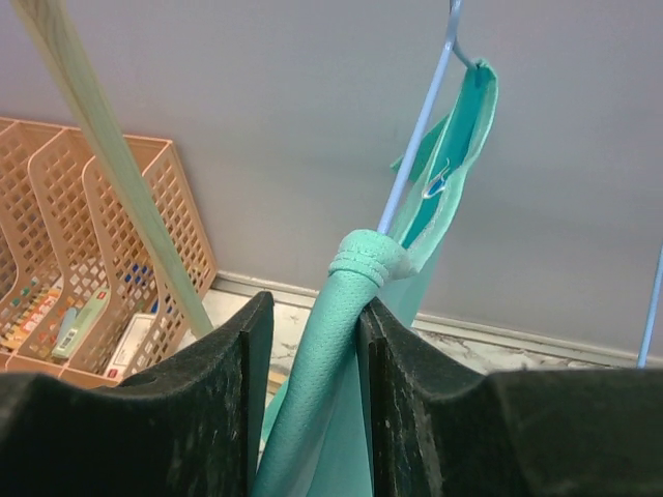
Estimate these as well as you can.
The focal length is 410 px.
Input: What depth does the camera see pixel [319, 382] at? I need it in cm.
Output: 13
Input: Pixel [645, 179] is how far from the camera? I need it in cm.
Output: 43
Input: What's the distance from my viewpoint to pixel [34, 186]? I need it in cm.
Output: 52
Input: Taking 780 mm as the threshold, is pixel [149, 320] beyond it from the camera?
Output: No.
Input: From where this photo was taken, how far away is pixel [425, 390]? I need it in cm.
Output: 6
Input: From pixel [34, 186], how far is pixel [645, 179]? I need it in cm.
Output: 73
